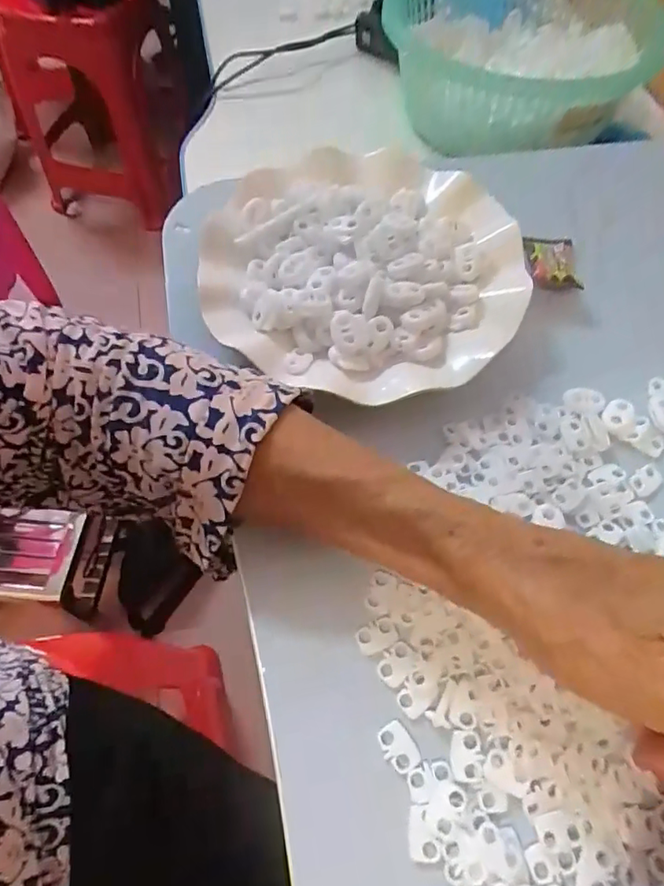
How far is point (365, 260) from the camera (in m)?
0.300
